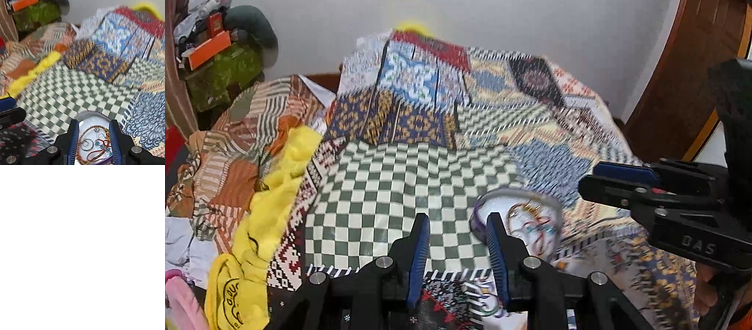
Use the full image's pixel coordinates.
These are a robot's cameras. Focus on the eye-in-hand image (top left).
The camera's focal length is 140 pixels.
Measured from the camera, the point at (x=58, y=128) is 262 mm away.
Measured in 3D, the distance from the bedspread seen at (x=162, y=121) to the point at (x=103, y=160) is 128 mm.
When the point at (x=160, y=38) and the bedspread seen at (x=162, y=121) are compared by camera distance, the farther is the point at (x=160, y=38).
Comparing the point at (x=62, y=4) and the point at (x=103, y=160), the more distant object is the point at (x=62, y=4).
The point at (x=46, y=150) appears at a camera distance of 75 mm.
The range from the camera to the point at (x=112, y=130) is 105 mm.
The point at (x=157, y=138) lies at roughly 191 mm from the camera.
